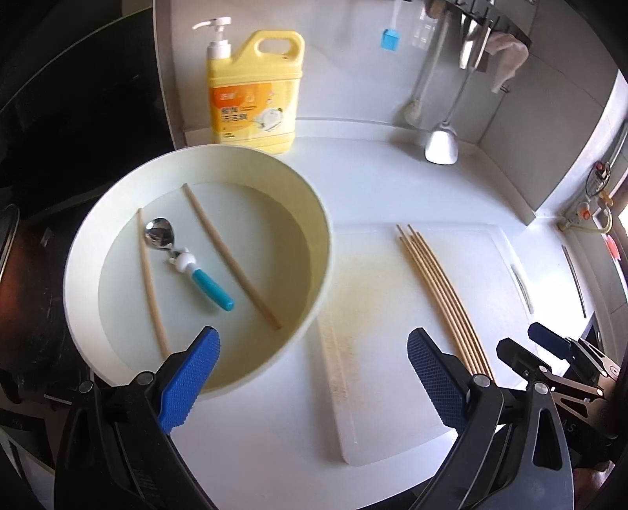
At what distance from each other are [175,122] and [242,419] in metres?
0.423

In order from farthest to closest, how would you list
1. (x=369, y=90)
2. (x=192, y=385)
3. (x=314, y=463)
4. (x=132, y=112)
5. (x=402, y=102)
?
(x=402, y=102) → (x=369, y=90) → (x=132, y=112) → (x=314, y=463) → (x=192, y=385)

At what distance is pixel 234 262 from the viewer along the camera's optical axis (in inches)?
9.37

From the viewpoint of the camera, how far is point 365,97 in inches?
15.12

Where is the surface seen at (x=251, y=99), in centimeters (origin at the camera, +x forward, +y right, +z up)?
(27.4, -8.7, 22.6)

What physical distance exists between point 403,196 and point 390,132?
0.644ft

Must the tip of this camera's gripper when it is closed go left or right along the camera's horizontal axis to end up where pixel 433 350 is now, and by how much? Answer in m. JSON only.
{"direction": "right", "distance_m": 0.049}

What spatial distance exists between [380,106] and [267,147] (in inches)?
10.00

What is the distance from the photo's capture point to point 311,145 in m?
0.412

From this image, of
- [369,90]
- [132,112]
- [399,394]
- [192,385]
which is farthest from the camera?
[369,90]

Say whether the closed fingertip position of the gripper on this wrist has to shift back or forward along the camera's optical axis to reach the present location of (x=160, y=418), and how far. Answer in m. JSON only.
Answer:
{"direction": "back", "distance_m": 0.079}

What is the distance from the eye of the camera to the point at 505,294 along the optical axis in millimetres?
279

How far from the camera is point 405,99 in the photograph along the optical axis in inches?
15.47

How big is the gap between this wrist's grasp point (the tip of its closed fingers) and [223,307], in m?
0.101

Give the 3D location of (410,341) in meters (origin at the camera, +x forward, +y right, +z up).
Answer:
(0.109, 0.048, -0.040)

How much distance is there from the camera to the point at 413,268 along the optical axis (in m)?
0.279

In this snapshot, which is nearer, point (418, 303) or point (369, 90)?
point (418, 303)

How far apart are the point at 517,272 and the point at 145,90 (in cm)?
65.2

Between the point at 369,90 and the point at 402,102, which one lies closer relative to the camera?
the point at 369,90

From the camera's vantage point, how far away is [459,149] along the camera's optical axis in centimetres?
51.0

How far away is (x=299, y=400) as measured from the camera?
196mm

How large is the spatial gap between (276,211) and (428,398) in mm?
273

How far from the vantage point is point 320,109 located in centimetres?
39.4

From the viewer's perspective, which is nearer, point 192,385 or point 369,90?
point 192,385

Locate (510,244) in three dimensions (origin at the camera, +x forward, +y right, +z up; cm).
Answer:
(34.4, 37.4, 3.3)

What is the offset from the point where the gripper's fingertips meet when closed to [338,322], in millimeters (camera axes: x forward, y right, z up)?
(103, 25, -26)

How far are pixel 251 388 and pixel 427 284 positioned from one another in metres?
0.228
